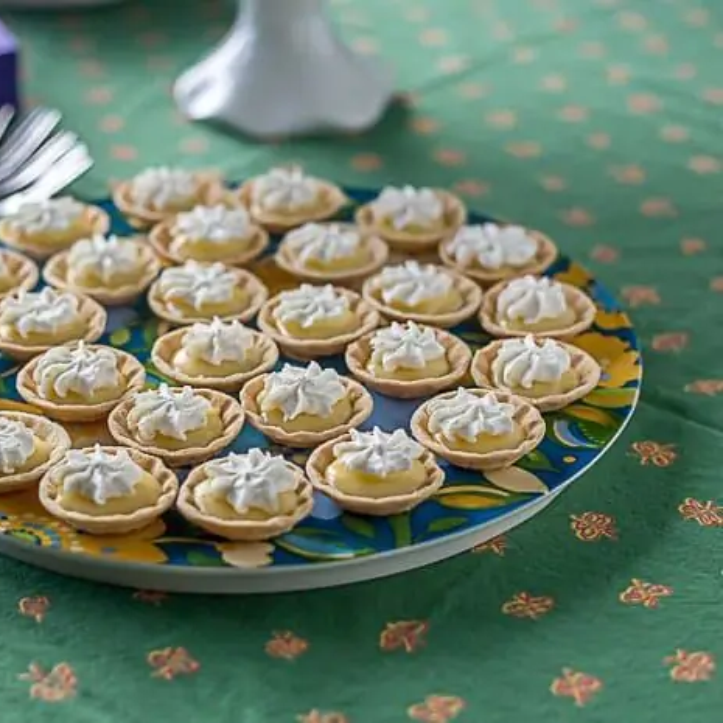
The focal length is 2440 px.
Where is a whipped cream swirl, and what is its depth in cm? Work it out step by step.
Pixel: (249, 481)
Opposite edges: (198, 485), (296, 482)
Apparent size = √((296 − 198)² + (485 − 482)²) = 98 px
Physical size ≈ 3.4 cm
Depth = focal length × physical size / apparent size = 2440 × 3.4 / 98 = 84.7 cm
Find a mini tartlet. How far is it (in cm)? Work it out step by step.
Pixel: (108, 490)
Opposite edges: (41, 490), (178, 488)
Apparent size = √((178 − 41)² + (490 − 488)²) = 137 px
Physical size ≈ 4.8 cm
Depth = focal length × physical size / apparent size = 2440 × 4.8 / 137 = 85.5 cm
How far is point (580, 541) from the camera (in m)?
0.873
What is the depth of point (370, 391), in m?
0.941
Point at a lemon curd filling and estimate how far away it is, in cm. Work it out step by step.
Pixel: (115, 504)
Opposite edges: (59, 506), (160, 492)
Apparent size = √((160 − 59)² + (506 − 492)²) = 102 px
Physical size ≈ 3.6 cm
Depth = focal length × physical size / apparent size = 2440 × 3.6 / 102 = 86.1 cm
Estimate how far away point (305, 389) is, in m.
0.911
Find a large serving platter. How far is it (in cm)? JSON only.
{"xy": [322, 530], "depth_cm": 85.0}
